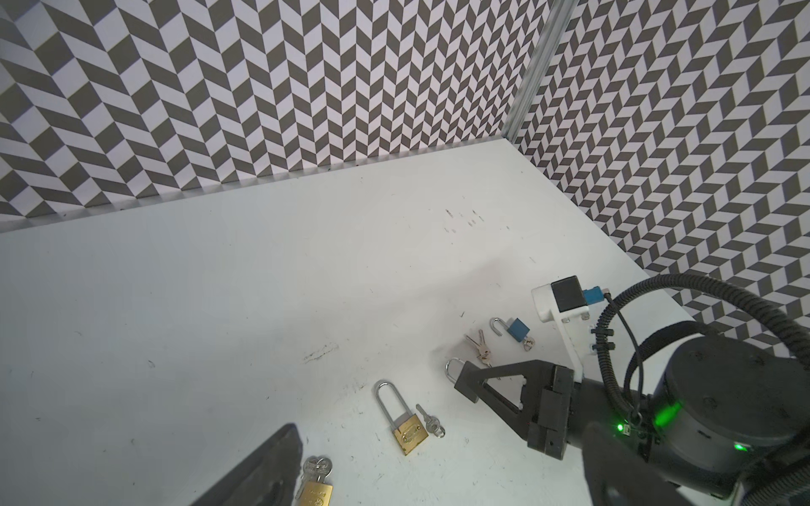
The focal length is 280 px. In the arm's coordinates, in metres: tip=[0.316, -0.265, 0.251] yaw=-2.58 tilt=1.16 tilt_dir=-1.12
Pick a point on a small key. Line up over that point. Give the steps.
Small key: at (431, 424)
Going straight down, the gripper lands at: (379, 495)
Offset right in the image ≈ 0.051 m
Offset up in the image ≈ 0.061 m
Image right, in the arm's axes = (cos(yaw), sin(yaw)) = (cos(-2.58), sin(-2.58)) = (-0.846, -0.533)
Image up, in the arm's axes = (-sin(yaw), cos(yaw)) = (0.533, -0.846)
Move = offset right * image right + offset up * image up = 0.051 * (-0.846, -0.533) + 0.061 * (0.533, -0.846) = (-0.011, -0.079) m
New position = tip + move = (0.316, -0.265) + (-0.011, -0.079) = (0.305, -0.344) m
Length of the move = sqrt((-0.011)^2 + (-0.079)^2) = 0.080 m
Lined up before moving (within 0.02 m)? 0.080 >= 0.02, so no
